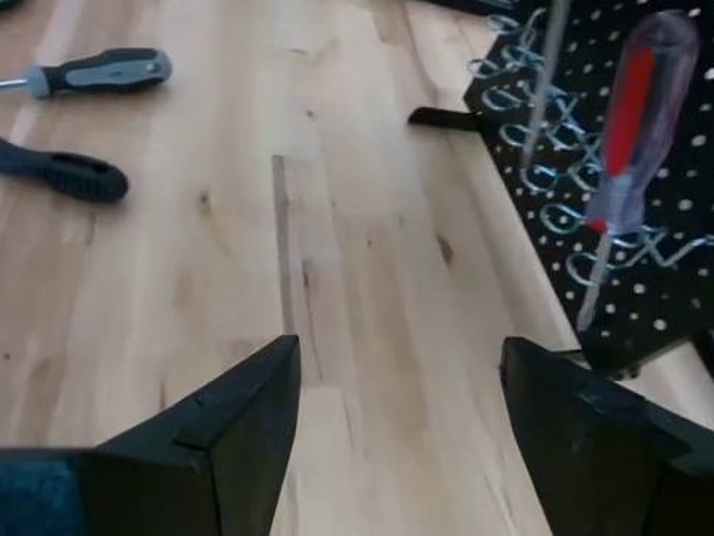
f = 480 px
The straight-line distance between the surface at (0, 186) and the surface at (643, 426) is 35.9 cm.
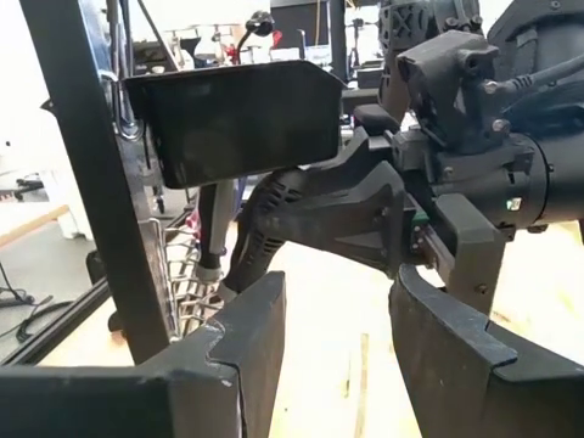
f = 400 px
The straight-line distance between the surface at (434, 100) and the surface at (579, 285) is 46.5 cm.
